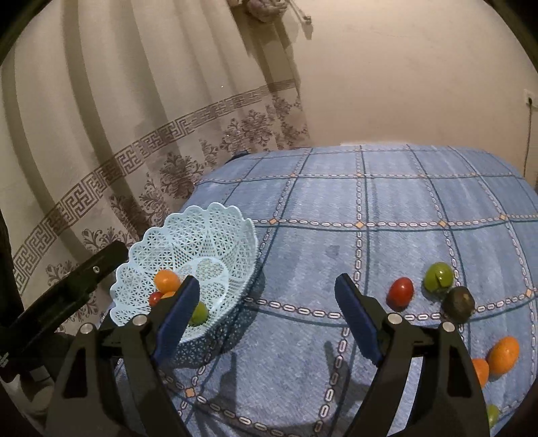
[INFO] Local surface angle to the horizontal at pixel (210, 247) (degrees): 32
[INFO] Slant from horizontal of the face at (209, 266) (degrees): 2
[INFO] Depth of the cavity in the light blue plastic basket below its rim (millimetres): 52
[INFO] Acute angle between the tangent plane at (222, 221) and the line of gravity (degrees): 32
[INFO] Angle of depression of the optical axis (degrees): 38
